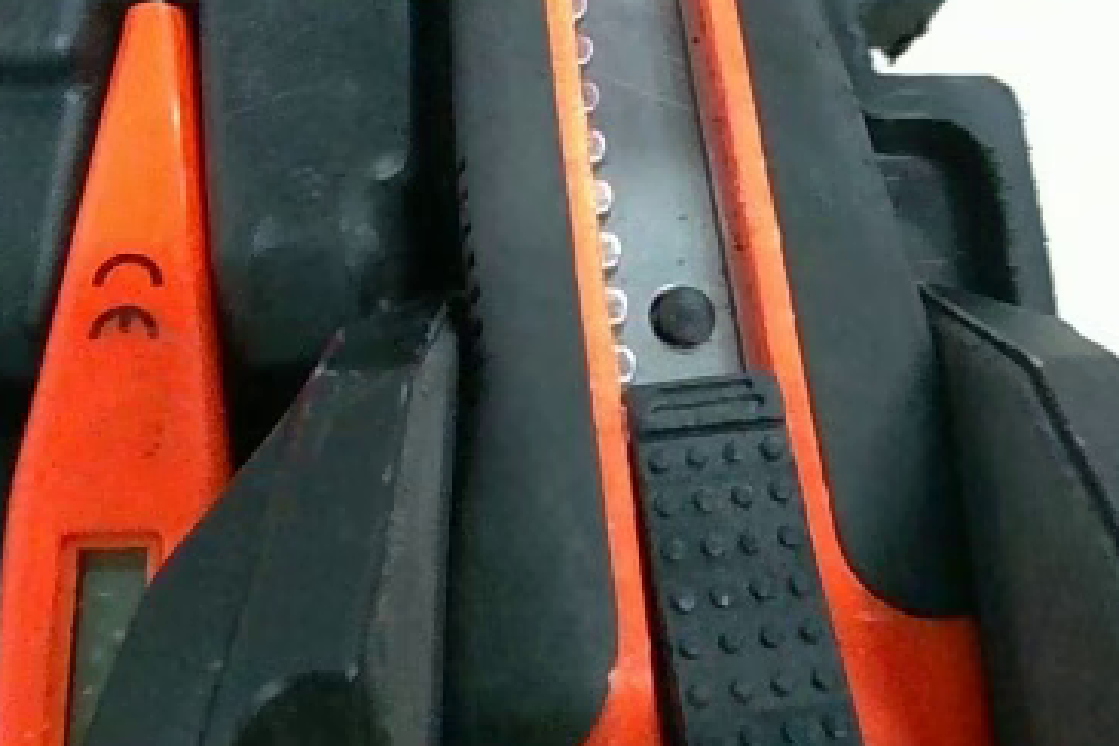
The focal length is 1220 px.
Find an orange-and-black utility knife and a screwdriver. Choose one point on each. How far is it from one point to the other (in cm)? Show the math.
Orange-and-black utility knife: at (716, 677), depth ~ 8.1 cm
Screwdriver: at (123, 450), depth ~ 8.8 cm
Difference across the image ~ 4.5 cm
Depth difference = 8.8 - 8.1 = 0.7 cm
Distance = sqrt(difference across the image**2 + depth difference**2) = sqrt(4.5**2 + 0.7**2) = 4.6 cm
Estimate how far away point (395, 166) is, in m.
0.10
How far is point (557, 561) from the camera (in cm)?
8.4
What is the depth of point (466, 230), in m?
0.10
